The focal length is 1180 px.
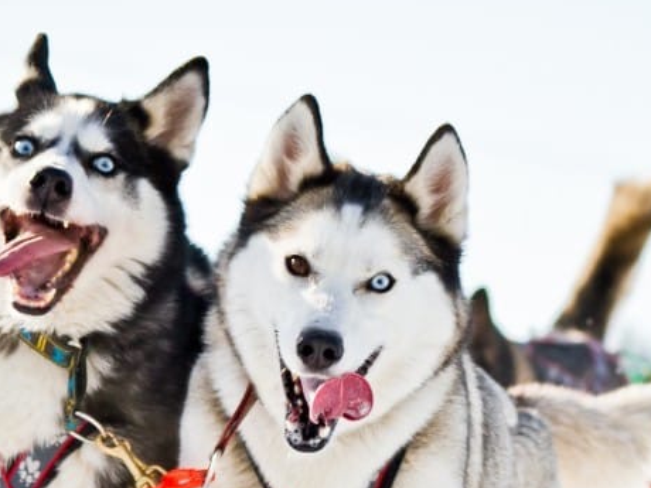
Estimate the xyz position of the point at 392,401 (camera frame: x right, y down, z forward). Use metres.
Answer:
(0.16, 0.39, 2.89)

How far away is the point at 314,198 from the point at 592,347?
2.35m

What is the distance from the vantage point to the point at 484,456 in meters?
3.20

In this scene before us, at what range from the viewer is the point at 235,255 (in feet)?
10.1

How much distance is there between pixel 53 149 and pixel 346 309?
904mm

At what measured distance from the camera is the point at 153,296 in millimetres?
3277

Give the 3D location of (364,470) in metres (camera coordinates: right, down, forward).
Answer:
(0.09, 0.55, 2.83)

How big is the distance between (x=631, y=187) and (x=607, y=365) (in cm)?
87

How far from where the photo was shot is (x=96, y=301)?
3.17 m

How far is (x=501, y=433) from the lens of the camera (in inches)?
132

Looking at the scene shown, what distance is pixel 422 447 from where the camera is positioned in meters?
2.91

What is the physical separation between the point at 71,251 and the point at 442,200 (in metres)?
0.95

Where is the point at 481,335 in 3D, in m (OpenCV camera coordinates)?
(0.64, 0.37, 4.78)

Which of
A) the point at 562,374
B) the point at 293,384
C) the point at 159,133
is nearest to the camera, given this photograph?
the point at 293,384

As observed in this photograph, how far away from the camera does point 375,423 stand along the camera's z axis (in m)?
2.90

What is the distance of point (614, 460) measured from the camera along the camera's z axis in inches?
150

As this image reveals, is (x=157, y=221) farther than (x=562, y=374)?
No

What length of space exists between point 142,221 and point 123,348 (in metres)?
0.34

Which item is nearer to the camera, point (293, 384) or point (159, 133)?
point (293, 384)

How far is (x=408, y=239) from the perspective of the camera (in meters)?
3.01

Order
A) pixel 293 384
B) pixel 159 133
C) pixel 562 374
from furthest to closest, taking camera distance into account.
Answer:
pixel 562 374
pixel 159 133
pixel 293 384

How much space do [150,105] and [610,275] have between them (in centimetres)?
278
